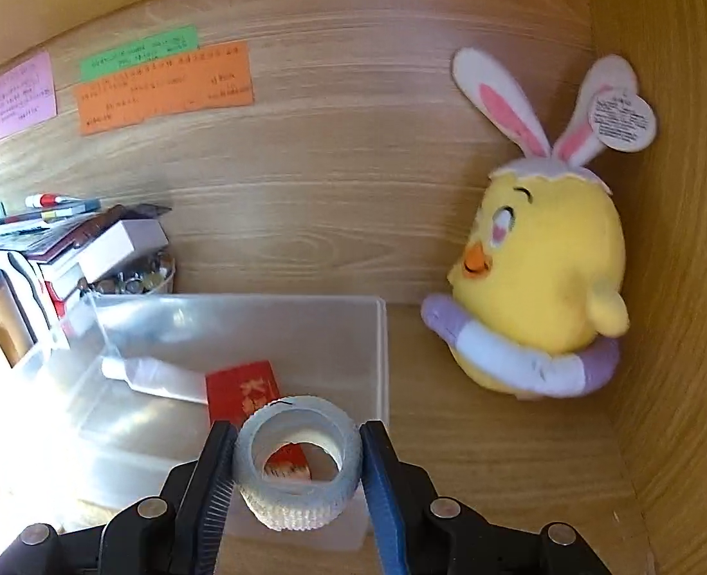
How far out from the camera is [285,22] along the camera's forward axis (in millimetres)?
295

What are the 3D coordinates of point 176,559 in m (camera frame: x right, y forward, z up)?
(-0.032, 0.057, -0.051)

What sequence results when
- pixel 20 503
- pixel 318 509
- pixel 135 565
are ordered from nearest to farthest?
1. pixel 135 565
2. pixel 318 509
3. pixel 20 503

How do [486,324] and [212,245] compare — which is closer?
[486,324]

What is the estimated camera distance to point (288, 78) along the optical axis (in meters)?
0.322

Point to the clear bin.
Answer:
[383, 353]

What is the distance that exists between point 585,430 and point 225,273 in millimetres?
381

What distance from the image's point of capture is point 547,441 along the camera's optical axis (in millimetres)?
255

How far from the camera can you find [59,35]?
280 mm

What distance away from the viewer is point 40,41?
10.45 inches

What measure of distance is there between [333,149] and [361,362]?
0.630ft

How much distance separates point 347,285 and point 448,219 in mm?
124

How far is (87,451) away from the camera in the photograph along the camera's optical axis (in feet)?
0.768

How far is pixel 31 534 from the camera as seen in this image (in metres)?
0.048

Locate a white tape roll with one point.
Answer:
(297, 462)

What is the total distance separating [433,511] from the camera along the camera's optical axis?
0.074 metres

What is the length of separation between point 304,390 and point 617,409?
259mm

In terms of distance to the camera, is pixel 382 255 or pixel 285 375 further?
pixel 382 255

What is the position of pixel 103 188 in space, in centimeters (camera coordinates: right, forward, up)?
(-27.7, 37.9, 12.2)
